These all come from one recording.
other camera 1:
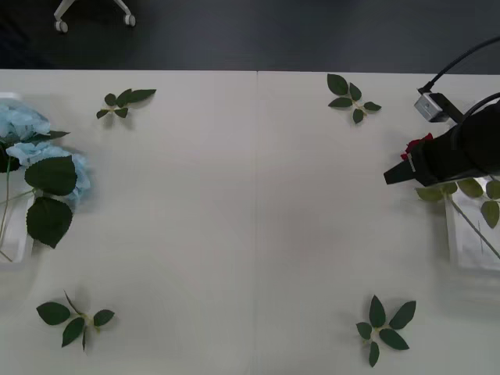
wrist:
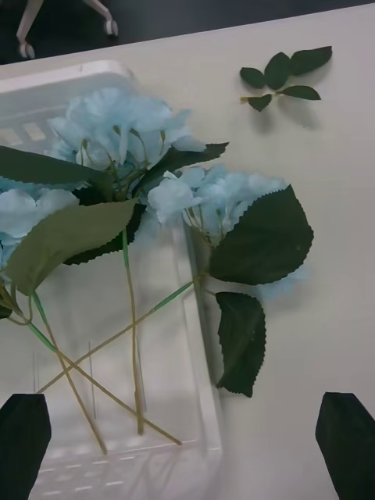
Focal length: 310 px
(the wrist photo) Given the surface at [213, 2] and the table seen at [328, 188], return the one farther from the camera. The surface at [213, 2]
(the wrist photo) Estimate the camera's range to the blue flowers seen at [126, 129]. 24.6 cm
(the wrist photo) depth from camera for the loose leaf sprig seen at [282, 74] 38.4 cm
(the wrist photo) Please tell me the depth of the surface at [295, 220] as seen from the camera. 24.4 cm
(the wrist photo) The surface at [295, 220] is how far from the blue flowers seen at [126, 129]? 15.5 cm
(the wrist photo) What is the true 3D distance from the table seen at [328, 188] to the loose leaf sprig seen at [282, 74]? 16.2 cm
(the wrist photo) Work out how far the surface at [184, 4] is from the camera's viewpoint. 142.9 cm
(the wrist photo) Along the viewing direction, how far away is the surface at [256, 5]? 141.1 cm
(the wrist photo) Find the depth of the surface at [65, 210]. 21.7 cm
